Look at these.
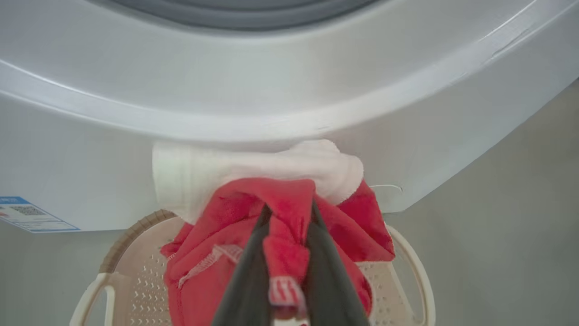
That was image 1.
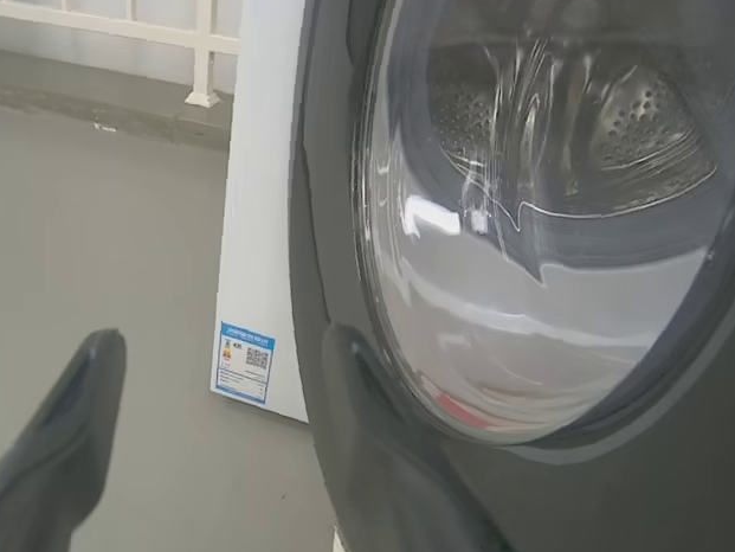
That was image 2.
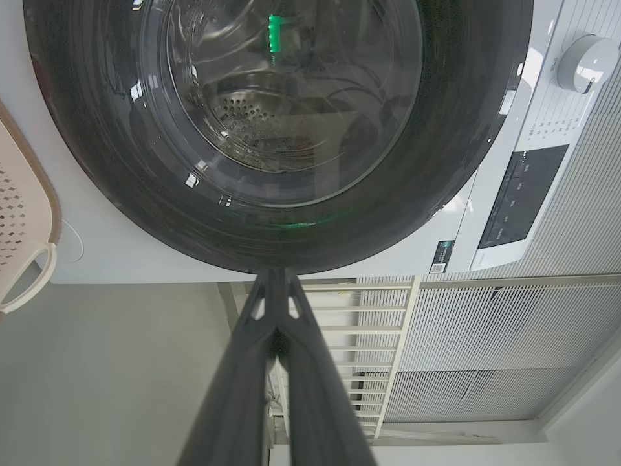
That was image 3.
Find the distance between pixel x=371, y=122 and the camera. 39.6 centimeters
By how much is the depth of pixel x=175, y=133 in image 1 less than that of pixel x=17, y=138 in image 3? 13.2 centimeters
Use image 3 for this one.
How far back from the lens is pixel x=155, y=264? 45.5 centimeters
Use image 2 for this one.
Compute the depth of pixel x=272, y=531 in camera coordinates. 56.2 centimeters
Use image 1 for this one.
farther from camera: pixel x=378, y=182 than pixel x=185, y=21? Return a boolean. true
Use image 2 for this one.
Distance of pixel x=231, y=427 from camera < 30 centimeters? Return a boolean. false
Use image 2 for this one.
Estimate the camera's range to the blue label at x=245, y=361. 61.1 centimeters
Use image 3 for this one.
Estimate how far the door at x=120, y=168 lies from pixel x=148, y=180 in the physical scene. 3.6 centimeters
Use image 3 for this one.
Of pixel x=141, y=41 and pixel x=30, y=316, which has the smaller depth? pixel x=141, y=41
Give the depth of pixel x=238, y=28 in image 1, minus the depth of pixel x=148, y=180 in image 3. -23.5 centimeters
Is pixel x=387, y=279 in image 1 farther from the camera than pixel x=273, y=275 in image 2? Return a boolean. false
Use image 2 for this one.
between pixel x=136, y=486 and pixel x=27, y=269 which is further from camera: pixel x=27, y=269
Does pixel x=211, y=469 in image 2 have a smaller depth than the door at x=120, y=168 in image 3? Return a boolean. false
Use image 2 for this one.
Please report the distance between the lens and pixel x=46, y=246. 79.6 centimeters
